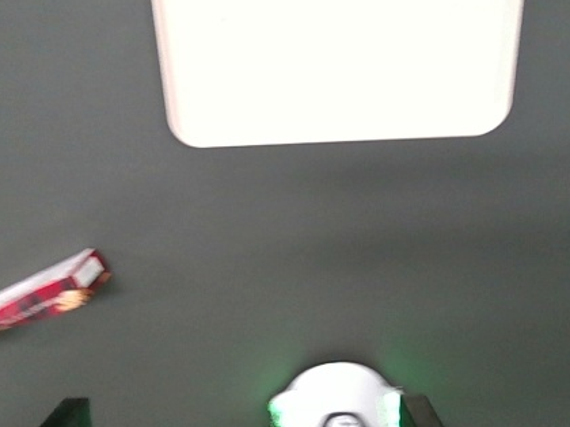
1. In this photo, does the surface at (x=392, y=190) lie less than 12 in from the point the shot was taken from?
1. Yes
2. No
2
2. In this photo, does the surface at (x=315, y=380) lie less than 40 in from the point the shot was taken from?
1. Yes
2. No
1
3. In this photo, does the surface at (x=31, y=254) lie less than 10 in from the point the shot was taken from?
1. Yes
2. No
2
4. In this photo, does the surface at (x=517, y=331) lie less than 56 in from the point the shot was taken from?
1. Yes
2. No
1
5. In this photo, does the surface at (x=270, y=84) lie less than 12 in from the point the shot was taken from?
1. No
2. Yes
1
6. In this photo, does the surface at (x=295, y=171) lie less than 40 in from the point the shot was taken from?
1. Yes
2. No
1
